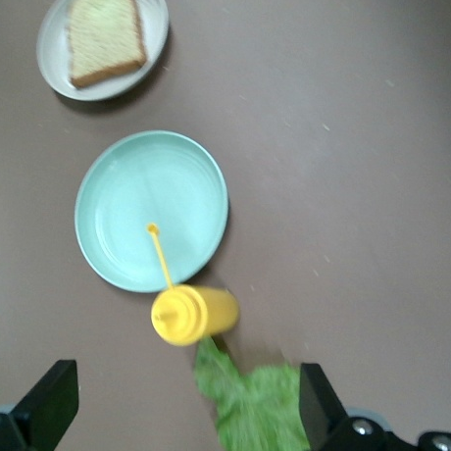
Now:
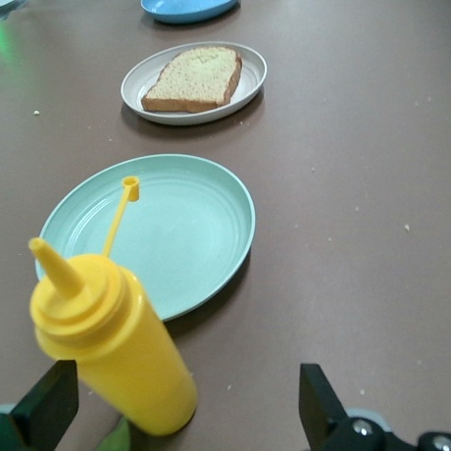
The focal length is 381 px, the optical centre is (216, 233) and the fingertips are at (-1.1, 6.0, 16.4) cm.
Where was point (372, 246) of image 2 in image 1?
[306, 153]
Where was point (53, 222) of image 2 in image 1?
[79, 230]
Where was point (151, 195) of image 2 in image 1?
[133, 174]
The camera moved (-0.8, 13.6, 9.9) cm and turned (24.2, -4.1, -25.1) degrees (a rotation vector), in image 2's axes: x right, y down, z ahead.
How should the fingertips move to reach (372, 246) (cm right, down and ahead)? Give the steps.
Match in image 1: (306, 153)
Lens distortion: small
With the camera's turn undone = (306, 153) rotated by (-24.2, 4.1, 25.1) degrees = (328, 366)
Disparity in y = 366 - 246 = 120 px
Pixels from centre = 366 - 233 = 133 px
Depth = (focal length · move down - pixels from centre · move ahead) / disparity = (381 · 13.6 - 133 · 9.9) / 120 = (5181.6 - 1316.7) / 120 = 3864.9 / 120 = 32.2 cm
Right of the camera = (x - centre x) · depth / focal length = (372 - 216) · 32.2 / 381 = 13.2 cm
Down from the camera = (y - centre y) · depth / focal length = (246 - 233) · 32.2 / 381 = 1.1 cm
Offset = (right, down, depth) - fingertips = (13.2, 1.1, 32.2) - (-1.1, 6.0, 16.4) = (14.3, -4.9, 15.8) cm
If I closed now, would that point be between the fingertips? no
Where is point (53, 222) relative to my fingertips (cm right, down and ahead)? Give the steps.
Match in image 1: (79, 230)
Lens distortion: small
With the camera's turn undone = (79, 230) rotated by (-24.2, 4.1, 25.1) degrees = (81, 336)
Disparity in y = 336 - 222 = 114 px
Pixels from centre = 336 - 233 = 103 px
Depth = (focal length · move down - pixels from centre · move ahead) / disparity = (381 · 13.6 - 103 · 9.9) / 114 = (5181.6 - 1019.7) / 114 = 4161.9 / 114 = 36.5 cm
Right of the camera ≈ -15.8 cm
Down from the camera ≈ -1.1 cm
Offset = (right, down, depth) - fingertips = (-15.8, -1.1, 36.5) - (-1.1, 6.0, 16.4) = (-14.7, -7.1, 20.1) cm
If I closed now, would that point be between the fingertips? no
